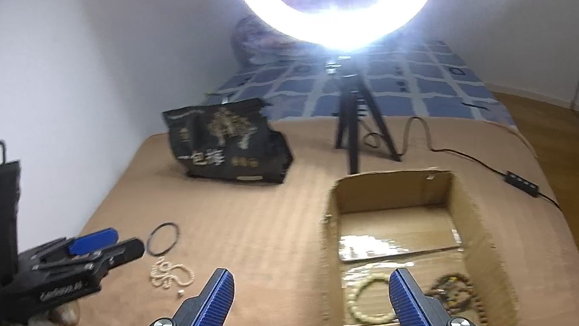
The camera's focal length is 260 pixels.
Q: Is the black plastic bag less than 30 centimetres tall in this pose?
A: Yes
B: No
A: A: Yes
